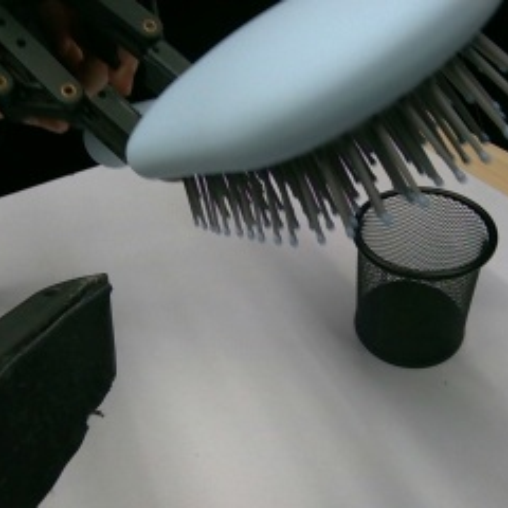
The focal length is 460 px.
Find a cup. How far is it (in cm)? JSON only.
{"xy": [428, 248], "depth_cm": 33.9}
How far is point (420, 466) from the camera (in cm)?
27.9
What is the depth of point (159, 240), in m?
0.460
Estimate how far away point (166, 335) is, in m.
0.371
